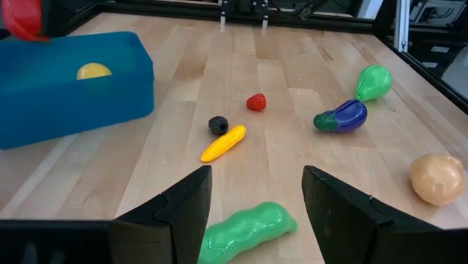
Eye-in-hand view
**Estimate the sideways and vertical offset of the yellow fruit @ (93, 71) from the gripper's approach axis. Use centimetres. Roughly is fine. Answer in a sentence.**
To line the gripper up with the yellow fruit @ (93, 71) in its own frame, it should move 19 cm left and 3 cm up.

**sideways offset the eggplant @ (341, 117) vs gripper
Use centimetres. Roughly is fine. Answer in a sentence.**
Measured sideways from the fingers, the position of the eggplant @ (341, 117) is 12 cm right.

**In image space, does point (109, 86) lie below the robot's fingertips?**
Nope.

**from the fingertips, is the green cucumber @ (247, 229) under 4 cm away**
nope

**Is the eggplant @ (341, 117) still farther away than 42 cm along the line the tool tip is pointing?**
nope

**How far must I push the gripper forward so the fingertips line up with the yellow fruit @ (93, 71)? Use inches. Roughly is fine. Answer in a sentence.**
Only counting the approach direction, the yellow fruit @ (93, 71) is forward of the fingertip plane by 8 in.

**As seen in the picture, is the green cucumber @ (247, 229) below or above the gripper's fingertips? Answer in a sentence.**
In the picture, the green cucumber @ (247, 229) is below the gripper's fingertips.

